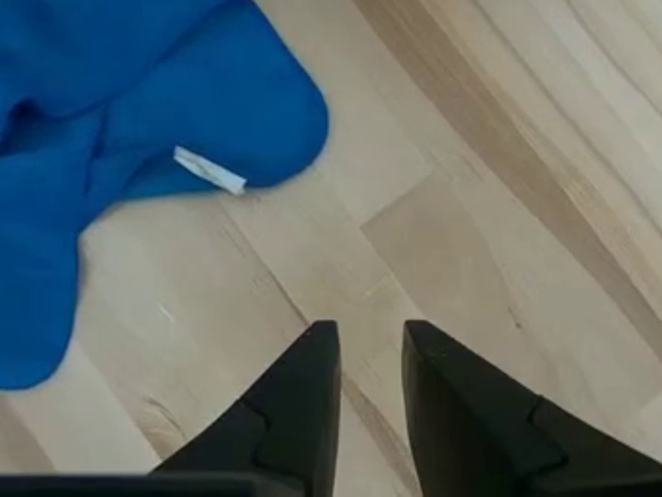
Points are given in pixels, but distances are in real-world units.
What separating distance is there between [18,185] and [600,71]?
0.28m

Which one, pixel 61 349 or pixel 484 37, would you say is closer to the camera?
pixel 61 349

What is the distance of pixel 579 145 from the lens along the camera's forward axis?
30.6cm

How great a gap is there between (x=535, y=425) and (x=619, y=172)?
0.27 meters

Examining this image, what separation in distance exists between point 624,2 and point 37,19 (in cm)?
28.6

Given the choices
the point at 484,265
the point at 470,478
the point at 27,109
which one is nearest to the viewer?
the point at 470,478

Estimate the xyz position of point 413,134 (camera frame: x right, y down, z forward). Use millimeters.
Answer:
(40, -56, 300)

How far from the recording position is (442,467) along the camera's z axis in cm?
8.2

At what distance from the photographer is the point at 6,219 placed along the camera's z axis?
10.20 inches

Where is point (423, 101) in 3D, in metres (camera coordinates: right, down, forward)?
(0.045, -0.072, 0.301)

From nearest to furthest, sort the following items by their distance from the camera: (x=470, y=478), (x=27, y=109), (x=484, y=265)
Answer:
1. (x=470, y=478)
2. (x=27, y=109)
3. (x=484, y=265)

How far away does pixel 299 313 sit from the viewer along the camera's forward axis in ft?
0.96

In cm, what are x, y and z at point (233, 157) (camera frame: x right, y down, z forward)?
(-4.7, -4.3, 28.9)

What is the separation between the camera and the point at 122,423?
0.927 feet

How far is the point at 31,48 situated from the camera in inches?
10.50

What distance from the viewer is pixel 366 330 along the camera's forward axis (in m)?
0.29

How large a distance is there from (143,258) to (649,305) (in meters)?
0.25

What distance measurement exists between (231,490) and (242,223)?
0.26m

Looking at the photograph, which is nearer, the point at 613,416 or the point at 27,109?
the point at 27,109

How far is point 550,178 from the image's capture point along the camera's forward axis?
0.997 ft

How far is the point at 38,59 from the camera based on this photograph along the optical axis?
26.8 cm

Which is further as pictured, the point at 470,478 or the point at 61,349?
the point at 61,349

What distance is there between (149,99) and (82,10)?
5.2 cm
